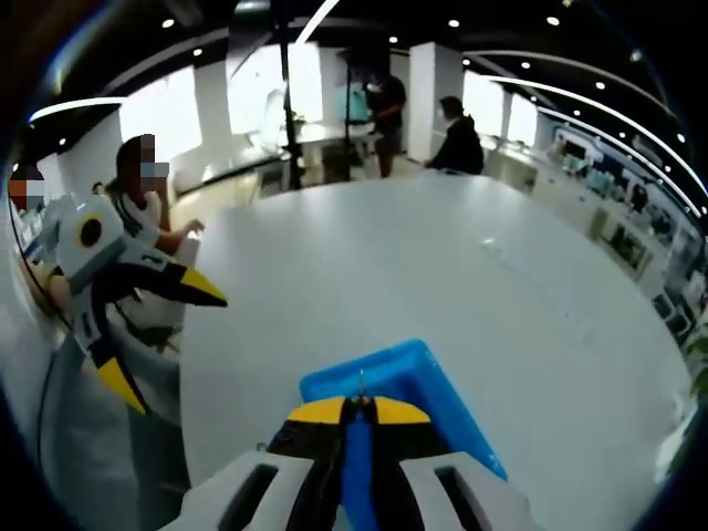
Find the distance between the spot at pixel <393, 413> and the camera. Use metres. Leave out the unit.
0.085
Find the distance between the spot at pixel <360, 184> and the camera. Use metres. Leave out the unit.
0.702
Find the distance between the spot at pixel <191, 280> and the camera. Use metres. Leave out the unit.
0.161
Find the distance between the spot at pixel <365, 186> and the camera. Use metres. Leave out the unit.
0.683
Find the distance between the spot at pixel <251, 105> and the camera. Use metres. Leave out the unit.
2.645
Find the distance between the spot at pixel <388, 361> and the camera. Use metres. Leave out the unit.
0.217
